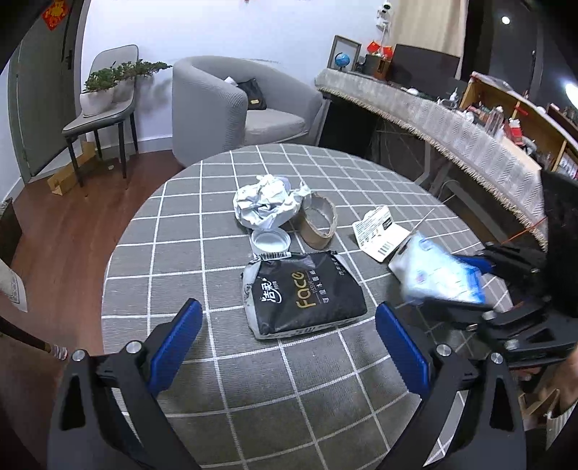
Q: Say which is more distant from the camera: the black tissue pack at (x=303, y=295) or the SanDisk card package at (x=381, y=229).
A: the SanDisk card package
Q: What distance is there between the round grey checked table at (x=188, y=224) and the grey armchair at (x=231, y=105), in centimetres?
A: approximately 65.7 cm
Q: How far back from the lens is the grey armchair at (x=231, y=105), in centimetres?
A: approximately 64.9 cm
Q: what is distance between the crumpled white wrapper at (x=266, y=203) and the black tissue pack at (x=303, y=295)
In centimetres, please.
A: approximately 7.3 cm
Q: distance camera the surface at (x=238, y=166)
In centimetres, please.
A: approximately 26.7 cm
Q: Guess how far the round grey checked table at (x=188, y=224) is from the lens. In centimetres, please.
A: approximately 18.1 cm
Q: Is the surface at (x=361, y=144) more remote from the camera than the crumpled white wrapper at (x=266, y=203)?
A: yes
Q: What's the 3D distance the white lid at (x=271, y=241) to the long cloth-covered counter at (x=452, y=119), in centimetres?
A: approximately 92.9 cm
